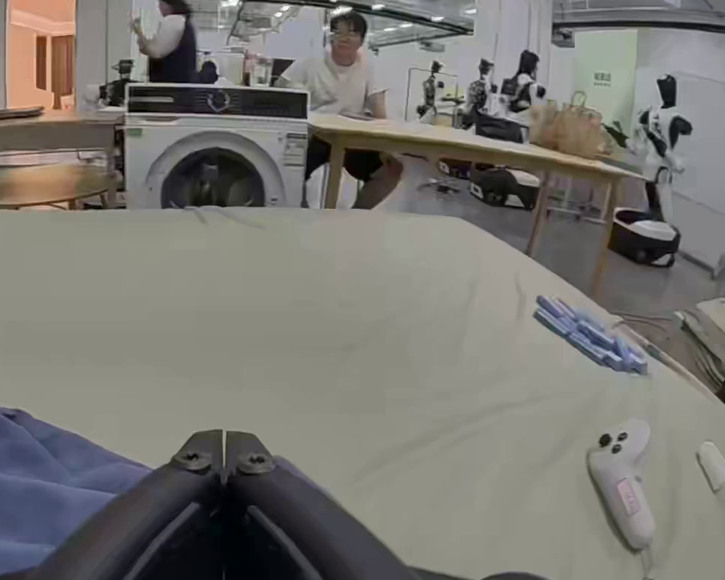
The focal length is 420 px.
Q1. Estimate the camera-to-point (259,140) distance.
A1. 1239 millimeters

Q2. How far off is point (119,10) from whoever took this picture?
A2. 4246 millimeters

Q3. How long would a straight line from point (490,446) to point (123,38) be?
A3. 6324 millimeters

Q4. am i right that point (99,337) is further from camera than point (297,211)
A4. no

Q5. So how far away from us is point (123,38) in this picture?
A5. 4449 millimeters

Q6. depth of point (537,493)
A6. 336 millimeters

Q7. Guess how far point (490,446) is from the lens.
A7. 382 millimeters

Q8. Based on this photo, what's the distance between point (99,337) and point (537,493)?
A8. 461 millimeters

